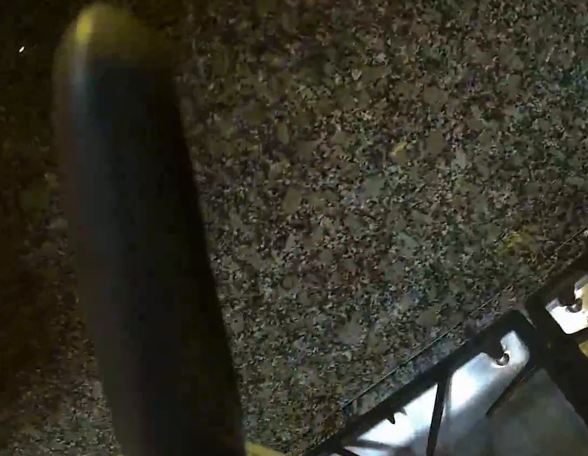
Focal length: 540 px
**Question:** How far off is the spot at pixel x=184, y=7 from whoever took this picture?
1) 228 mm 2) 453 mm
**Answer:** 2)

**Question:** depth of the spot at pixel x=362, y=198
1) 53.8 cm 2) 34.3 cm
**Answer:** 1)

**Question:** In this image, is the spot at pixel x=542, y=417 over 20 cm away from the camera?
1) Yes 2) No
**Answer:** 1)

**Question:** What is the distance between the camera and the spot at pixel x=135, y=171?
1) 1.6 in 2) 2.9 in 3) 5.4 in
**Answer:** 2)

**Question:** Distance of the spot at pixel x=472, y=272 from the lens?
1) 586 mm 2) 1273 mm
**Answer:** 1)

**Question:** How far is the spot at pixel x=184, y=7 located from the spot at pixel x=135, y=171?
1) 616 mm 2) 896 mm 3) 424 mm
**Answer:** 3)

